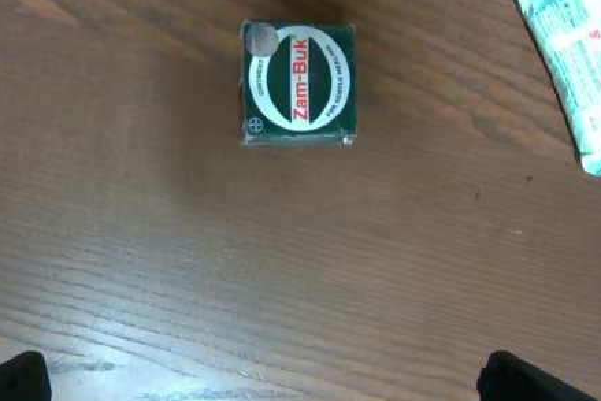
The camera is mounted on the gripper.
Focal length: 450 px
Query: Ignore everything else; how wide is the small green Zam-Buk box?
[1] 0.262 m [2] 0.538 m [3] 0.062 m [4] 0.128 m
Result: [3]
